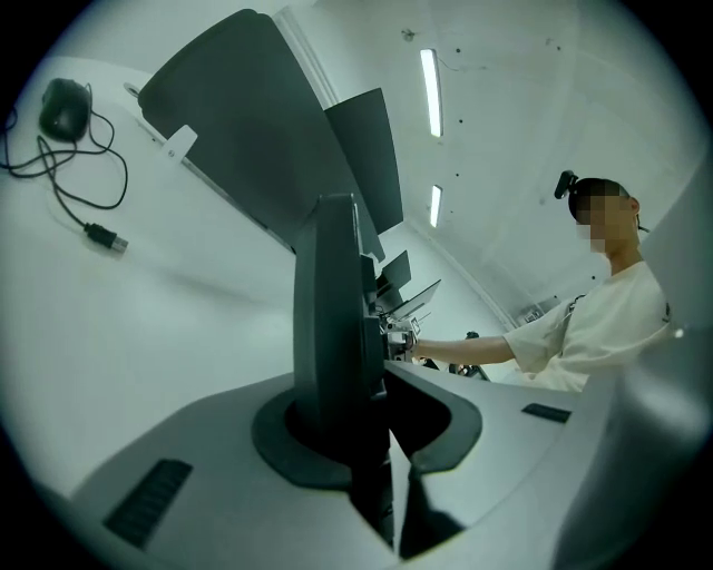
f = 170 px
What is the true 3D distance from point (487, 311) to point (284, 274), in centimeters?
476.4 cm

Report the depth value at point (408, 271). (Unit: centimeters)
Estimated at 139.7 cm.

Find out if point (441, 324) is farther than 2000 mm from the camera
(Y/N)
Y

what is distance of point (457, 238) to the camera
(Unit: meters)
Its depth is about 4.040 m.

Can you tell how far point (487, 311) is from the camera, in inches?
Roughly 142.0 in.

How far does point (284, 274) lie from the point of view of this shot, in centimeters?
Roughly 32.9 cm from the viewpoint.

